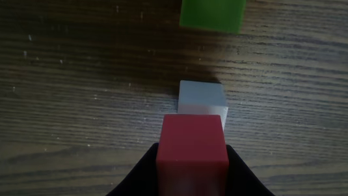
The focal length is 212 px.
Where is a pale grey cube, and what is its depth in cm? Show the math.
Pixel: (202, 97)
Edge pixels: (178, 102), (227, 106)
Apparent size = √((227 - 178)² + (106 - 102)²) = 49 px
Real size ≈ 2.6 cm
Depth = focal length · real size / apparent size = 212 · 2.6 / 49 = 11.2 cm
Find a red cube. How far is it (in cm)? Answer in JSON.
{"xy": [193, 140], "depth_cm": 8.4}
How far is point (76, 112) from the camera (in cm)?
13.9
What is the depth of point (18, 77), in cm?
12.8
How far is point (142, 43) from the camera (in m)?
0.12
